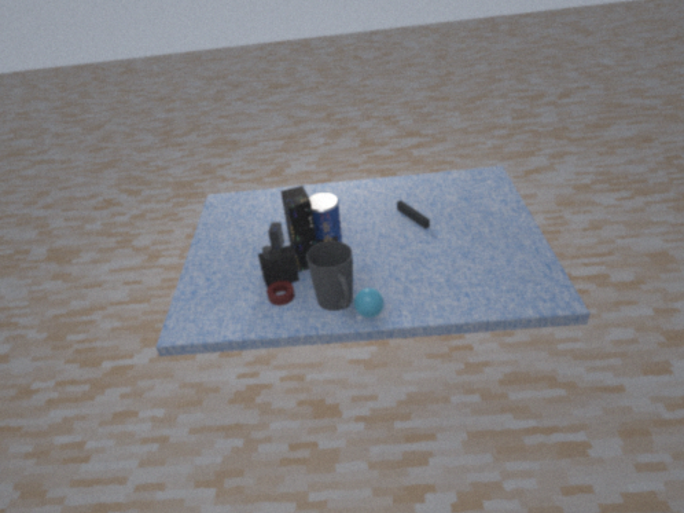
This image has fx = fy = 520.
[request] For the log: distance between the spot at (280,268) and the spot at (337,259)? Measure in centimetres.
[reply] roughly 12.3 cm
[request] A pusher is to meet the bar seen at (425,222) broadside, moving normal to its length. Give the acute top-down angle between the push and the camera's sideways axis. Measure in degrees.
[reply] roughly 28°
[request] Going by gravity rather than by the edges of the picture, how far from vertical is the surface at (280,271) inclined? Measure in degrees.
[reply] roughly 0°
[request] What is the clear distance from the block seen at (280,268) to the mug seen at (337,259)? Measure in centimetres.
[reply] roughly 6.0 cm
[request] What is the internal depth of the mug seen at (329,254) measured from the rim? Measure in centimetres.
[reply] roughly 11.0 cm
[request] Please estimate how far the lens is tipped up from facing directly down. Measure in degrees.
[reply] roughly 54°
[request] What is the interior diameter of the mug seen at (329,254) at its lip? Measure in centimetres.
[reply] roughly 8.3 cm
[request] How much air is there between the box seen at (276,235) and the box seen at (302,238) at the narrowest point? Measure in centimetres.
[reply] roughly 3.0 cm
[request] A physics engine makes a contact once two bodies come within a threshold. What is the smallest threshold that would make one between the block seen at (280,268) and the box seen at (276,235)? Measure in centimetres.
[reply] roughly 8.3 cm
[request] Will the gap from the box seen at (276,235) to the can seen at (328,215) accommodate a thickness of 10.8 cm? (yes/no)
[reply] no
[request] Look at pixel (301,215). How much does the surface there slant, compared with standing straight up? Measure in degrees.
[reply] roughly 0°
